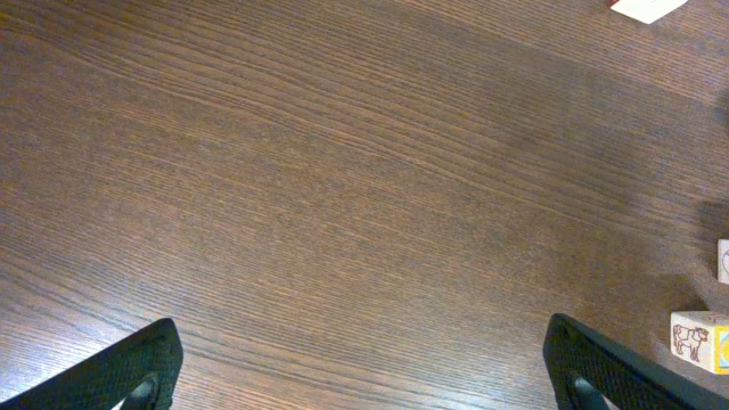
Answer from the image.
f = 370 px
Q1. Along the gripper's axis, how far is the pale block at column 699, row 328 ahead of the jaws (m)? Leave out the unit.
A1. 0.108

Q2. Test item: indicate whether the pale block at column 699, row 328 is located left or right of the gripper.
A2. right

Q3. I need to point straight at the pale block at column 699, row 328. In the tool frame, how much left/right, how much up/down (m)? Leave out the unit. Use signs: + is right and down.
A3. 0.217, 0.104

